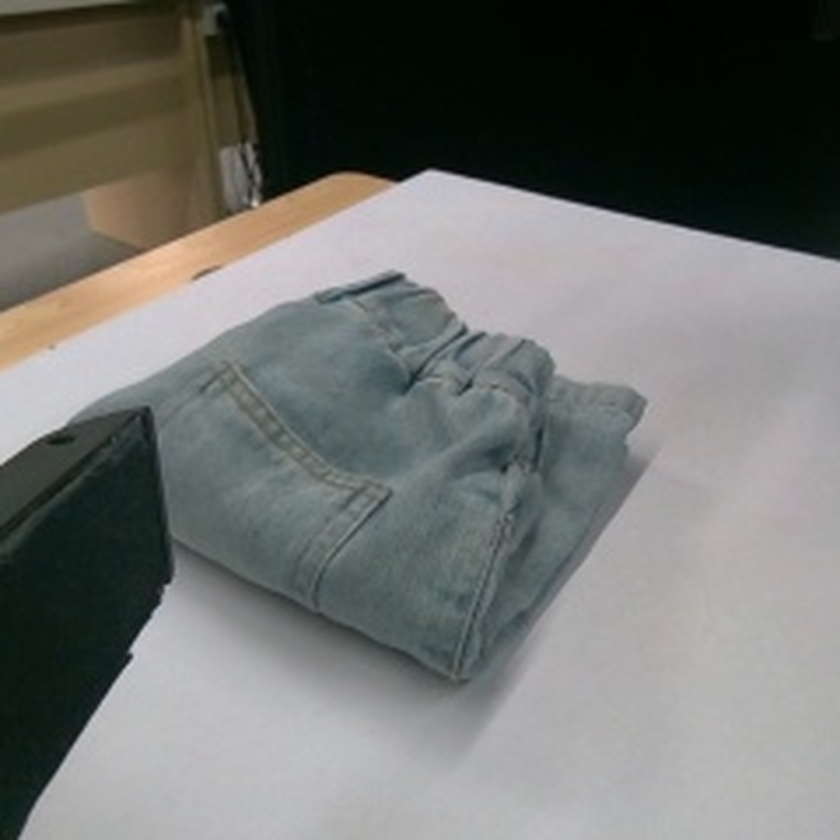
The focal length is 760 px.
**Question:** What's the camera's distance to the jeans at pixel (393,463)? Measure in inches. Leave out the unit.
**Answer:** 11.1

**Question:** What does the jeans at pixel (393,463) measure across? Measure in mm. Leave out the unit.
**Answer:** 176

